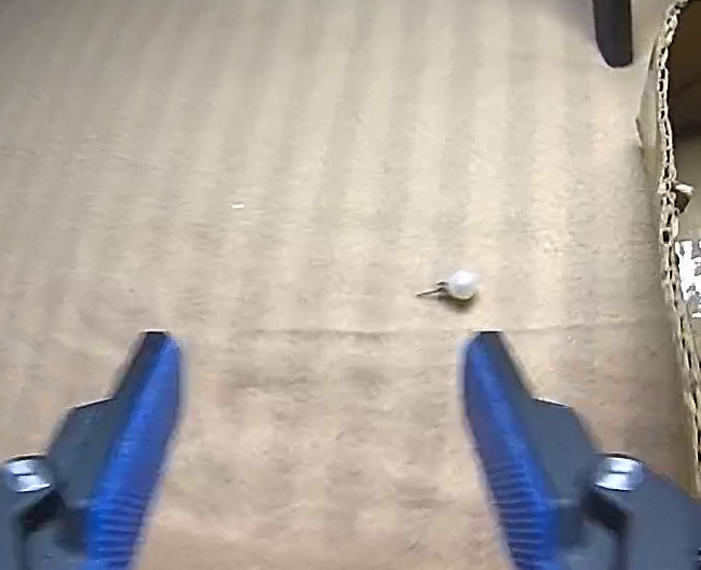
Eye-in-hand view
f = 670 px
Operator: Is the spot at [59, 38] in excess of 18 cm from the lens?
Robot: yes
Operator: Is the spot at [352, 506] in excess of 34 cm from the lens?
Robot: no
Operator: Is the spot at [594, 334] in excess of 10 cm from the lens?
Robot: yes
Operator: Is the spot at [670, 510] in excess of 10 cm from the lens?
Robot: no
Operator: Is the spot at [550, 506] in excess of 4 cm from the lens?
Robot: yes
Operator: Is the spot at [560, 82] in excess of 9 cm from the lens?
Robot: yes
